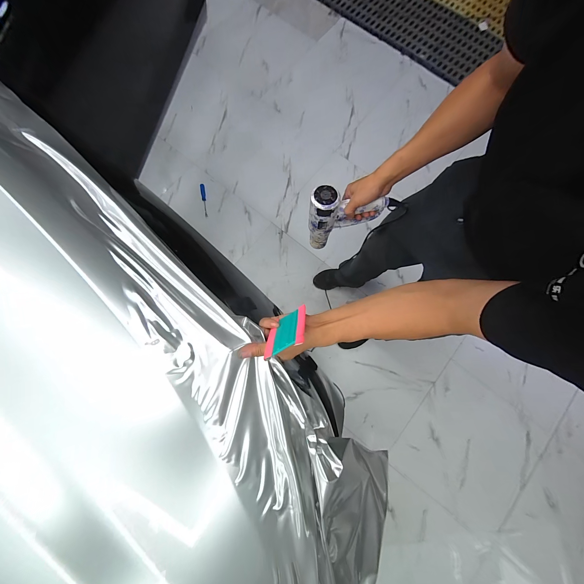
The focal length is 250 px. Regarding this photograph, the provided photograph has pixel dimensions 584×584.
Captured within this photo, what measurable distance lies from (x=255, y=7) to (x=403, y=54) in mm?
1135

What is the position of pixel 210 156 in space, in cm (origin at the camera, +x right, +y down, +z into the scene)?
(-48.8, -81.4, 150.7)

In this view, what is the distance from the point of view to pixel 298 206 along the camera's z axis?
148.4cm

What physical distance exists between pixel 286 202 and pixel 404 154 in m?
1.054

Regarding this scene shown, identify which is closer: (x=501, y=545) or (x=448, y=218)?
(x=448, y=218)

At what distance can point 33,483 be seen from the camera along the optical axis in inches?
46.60

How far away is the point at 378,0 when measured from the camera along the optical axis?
1.895m

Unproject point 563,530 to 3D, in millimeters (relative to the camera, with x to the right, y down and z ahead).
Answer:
(1279, 1122, 1179)

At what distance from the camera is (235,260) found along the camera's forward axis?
1.374 m

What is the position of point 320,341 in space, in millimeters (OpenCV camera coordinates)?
(48, 86, 431)

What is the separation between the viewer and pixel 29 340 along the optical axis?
4.566 feet

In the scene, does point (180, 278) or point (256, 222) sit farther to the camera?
point (256, 222)

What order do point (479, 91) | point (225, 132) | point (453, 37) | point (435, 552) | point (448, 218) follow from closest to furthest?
point (479, 91)
point (448, 218)
point (435, 552)
point (225, 132)
point (453, 37)

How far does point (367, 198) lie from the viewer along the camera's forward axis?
56.8cm

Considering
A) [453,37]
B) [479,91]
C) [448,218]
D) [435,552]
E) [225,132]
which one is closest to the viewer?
[479,91]

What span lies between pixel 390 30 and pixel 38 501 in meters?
3.491

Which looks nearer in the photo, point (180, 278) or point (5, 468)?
point (180, 278)

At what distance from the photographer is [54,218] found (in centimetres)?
63.7

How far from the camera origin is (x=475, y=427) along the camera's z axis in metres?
1.272

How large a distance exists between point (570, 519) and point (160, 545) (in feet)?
6.489

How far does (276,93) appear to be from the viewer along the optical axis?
162.3 centimetres

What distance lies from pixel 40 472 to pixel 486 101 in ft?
6.968

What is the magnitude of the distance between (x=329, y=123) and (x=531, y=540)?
2434 mm
